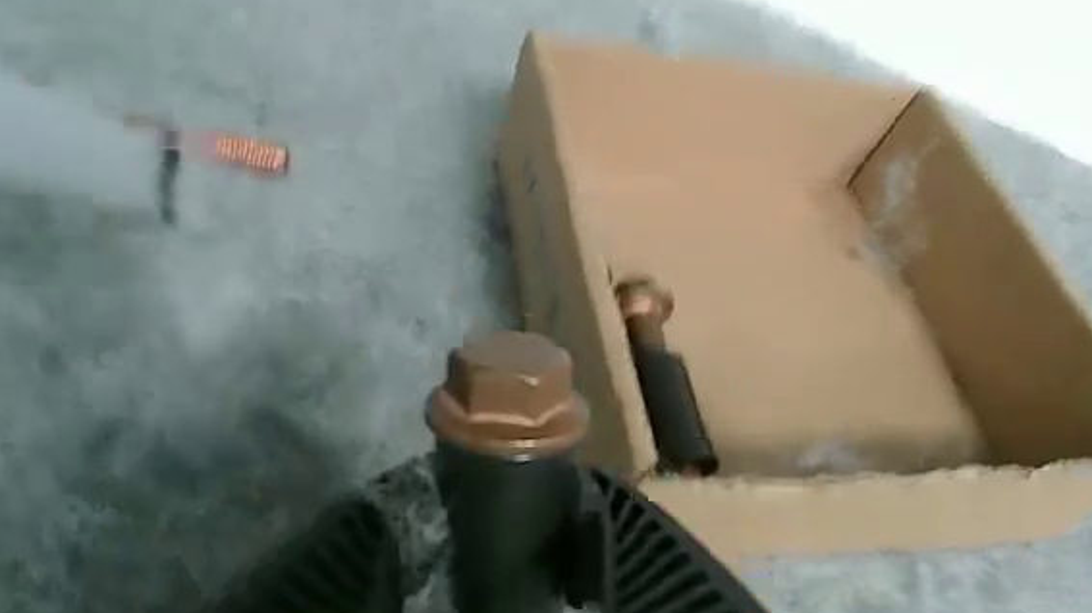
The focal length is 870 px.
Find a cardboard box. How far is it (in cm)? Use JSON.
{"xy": [878, 336], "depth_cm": 29.7}
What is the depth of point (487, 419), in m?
0.107
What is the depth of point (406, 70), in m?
0.324
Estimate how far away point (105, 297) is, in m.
0.223
